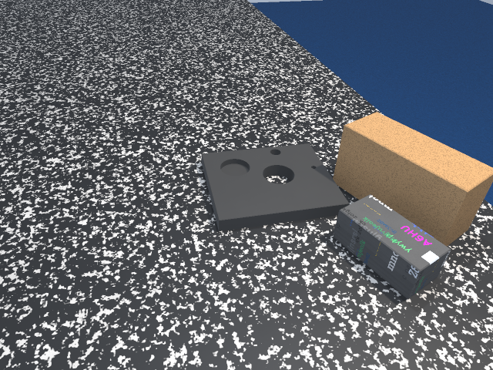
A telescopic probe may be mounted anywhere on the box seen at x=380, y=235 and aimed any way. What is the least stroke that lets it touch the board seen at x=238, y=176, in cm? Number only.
1.5
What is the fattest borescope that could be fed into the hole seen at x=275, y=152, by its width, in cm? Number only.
1.2
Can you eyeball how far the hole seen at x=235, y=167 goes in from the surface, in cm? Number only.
0.6
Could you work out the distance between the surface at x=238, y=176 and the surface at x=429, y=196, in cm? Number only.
17.5
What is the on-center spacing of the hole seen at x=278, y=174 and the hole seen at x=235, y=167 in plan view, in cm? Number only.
4.5
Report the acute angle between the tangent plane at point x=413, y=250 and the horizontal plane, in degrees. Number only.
0
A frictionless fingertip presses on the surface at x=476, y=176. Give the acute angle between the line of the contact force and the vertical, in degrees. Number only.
0
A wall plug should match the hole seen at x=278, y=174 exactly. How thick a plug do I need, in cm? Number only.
3.2
